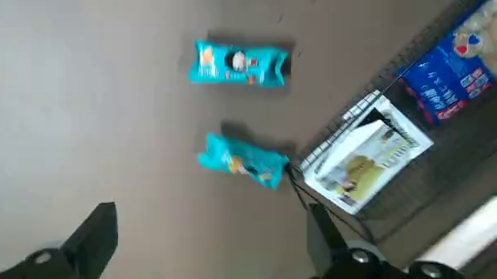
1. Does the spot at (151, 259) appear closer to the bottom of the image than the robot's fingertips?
yes
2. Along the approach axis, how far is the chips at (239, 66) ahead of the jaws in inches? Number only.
10.6
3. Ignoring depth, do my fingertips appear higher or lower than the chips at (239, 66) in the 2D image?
lower
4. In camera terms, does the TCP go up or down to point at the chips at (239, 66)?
up
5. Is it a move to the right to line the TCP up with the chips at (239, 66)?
yes
